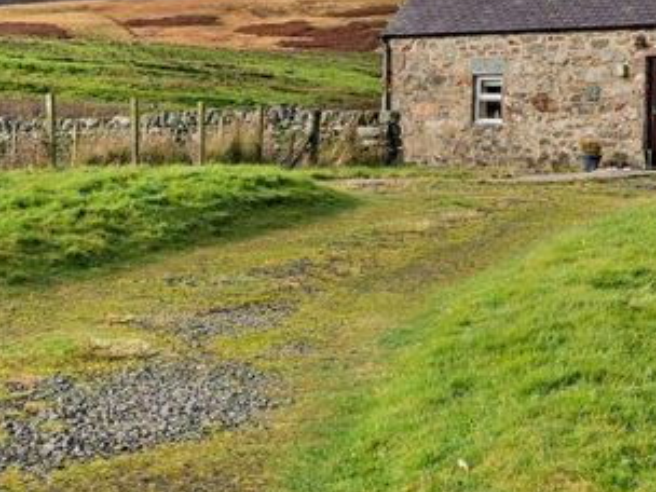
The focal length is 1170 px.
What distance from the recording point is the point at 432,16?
100ft

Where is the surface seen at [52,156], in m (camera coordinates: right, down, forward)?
(-5.20, -1.69, 21.78)

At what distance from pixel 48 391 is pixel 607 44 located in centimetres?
2193

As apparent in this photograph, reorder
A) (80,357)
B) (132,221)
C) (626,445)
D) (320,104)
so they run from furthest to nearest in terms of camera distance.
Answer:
(320,104), (132,221), (80,357), (626,445)

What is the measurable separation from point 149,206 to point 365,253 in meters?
3.68

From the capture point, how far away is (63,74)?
54566 millimetres

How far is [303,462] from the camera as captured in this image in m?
6.86

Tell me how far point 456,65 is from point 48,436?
78.1 ft

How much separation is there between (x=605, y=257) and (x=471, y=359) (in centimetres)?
373

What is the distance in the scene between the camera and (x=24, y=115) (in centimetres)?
3506

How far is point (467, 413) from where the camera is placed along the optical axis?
7.22m

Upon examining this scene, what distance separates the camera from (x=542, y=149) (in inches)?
1135

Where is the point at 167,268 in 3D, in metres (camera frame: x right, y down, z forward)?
(-1.88, 0.26, 13.61)

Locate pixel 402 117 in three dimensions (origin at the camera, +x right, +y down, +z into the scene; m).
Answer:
(1.93, -3.38, 30.86)

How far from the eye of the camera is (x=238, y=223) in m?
16.8

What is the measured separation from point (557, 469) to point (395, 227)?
10.6 meters

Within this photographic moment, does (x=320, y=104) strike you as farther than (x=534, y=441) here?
Yes

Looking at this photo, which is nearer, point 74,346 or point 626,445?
point 626,445

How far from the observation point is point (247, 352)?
9.46m

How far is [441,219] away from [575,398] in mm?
10562

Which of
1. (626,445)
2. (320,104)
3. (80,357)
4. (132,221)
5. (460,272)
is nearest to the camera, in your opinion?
(626,445)

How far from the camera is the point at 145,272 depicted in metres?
13.3

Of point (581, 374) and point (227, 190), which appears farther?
point (227, 190)
